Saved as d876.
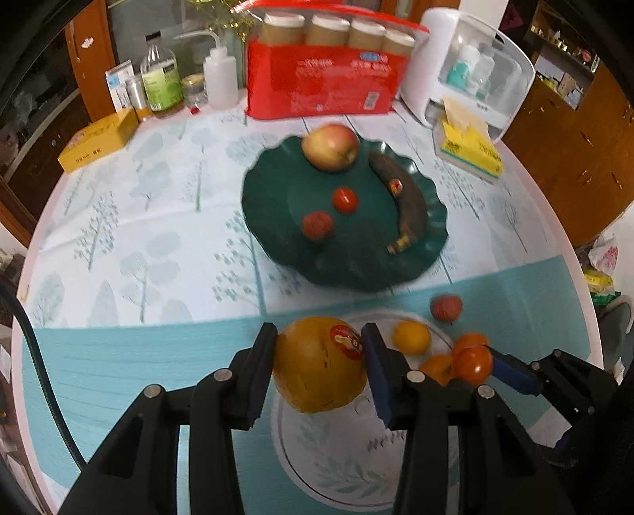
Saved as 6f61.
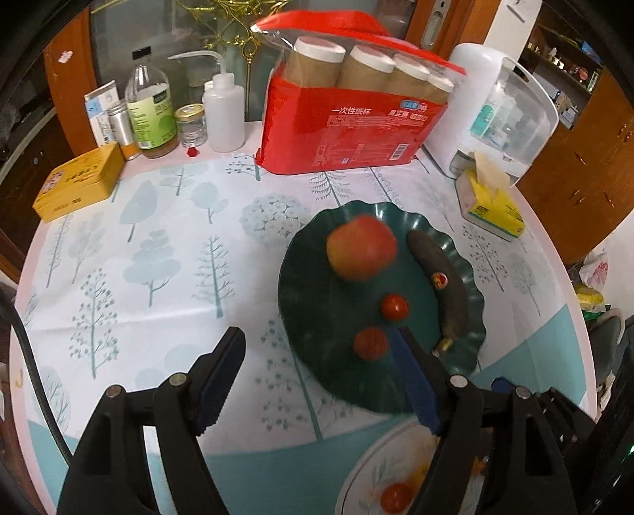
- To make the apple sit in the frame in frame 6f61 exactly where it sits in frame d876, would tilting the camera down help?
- Yes
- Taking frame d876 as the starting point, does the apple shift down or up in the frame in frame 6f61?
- Down
